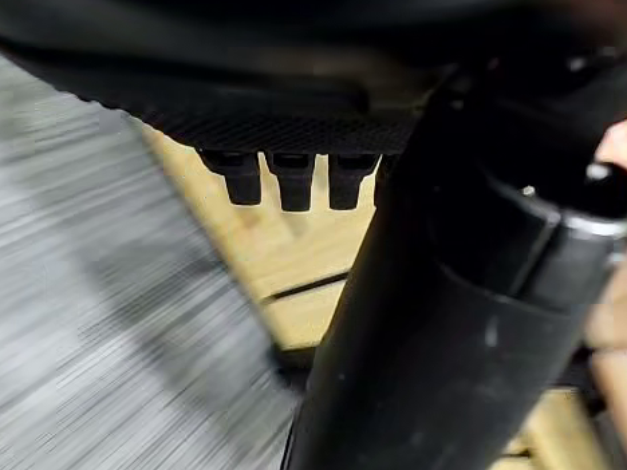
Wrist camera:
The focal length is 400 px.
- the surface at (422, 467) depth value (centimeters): 6.3
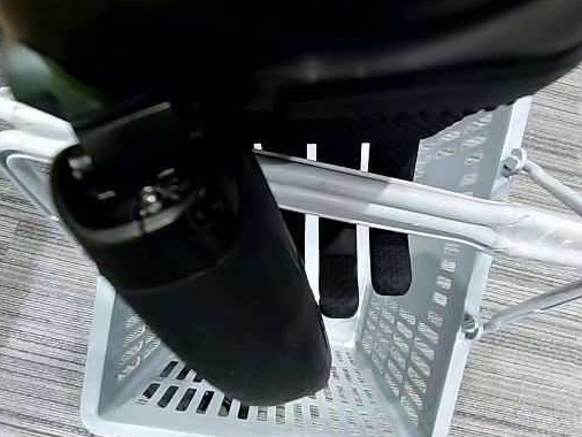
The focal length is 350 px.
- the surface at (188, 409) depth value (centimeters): 26.3
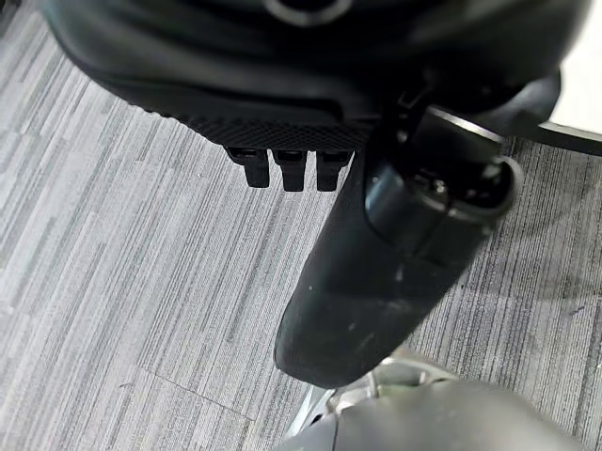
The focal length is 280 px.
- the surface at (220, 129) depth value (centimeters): 6.9
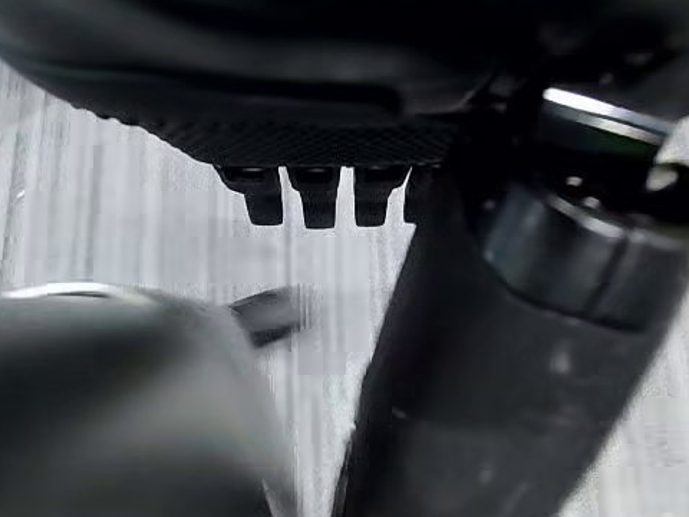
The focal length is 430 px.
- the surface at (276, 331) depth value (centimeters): 63.0
